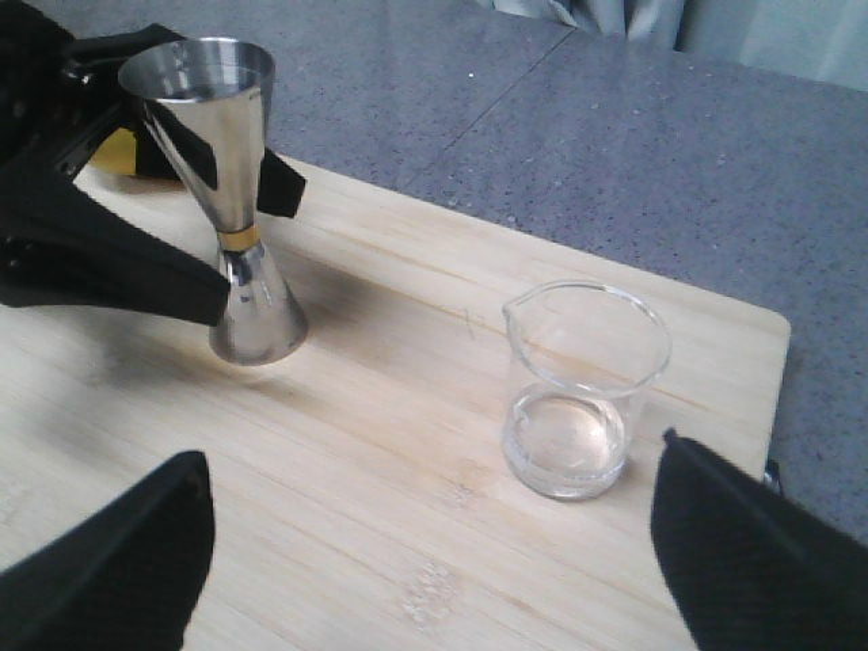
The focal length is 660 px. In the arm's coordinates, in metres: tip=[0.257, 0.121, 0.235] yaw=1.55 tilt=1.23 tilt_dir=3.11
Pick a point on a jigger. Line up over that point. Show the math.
Jigger: pixel (200, 91)
Going straight down, the gripper lands: below the picture
Gap right in the picture ≈ -0.073 m
Gap up in the picture ≈ 0.140 m
Picture right, in the arm's axes = (cos(yaw), sin(yaw)) = (cos(1.55), sin(1.55)) = (0.021, 1.000)
Picture up, in the arm's axes = (-sin(yaw), cos(yaw)) = (-1.000, 0.021)
Move = gap right × picture right + gap up × picture up = -0.073 × (0.021, 1.000) + 0.140 × (-1.000, 0.021) = (-0.142, -0.070) m
New position = tip + move = (0.257, 0.121) + (-0.142, -0.070) = (0.115, 0.051) m
Distance to move = √((-0.142)² + (-0.070)²) = 0.158 m
Lined up already (within 0.02 m)? 0.158 ≥ 0.02, so no
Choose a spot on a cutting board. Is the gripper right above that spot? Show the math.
Cutting board: pixel (377, 528)
Going straight down, the gripper lands: below the picture
Gap right in the picture ≈ -0.020 m
Gap up in the picture ≈ 0.052 m
Picture right, in the arm's axes = (cos(yaw), sin(yaw)) = (cos(1.55), sin(1.55)) = (0.021, 1.000)
Picture up, in the arm's axes = (-sin(yaw), cos(yaw)) = (-1.000, 0.021)
Move = gap right × picture right + gap up × picture up = -0.020 × (0.021, 1.000) + 0.052 × (-1.000, 0.021) = (-0.052, -0.019) m
New position = tip + move = (0.257, 0.121) + (-0.052, -0.019) = (0.205, 0.102) m
Distance to move = √((-0.052)² + (-0.019)²) = 0.055 m
Lined up (within 0.02 m)? 0.055 ≥ 0.02, so no
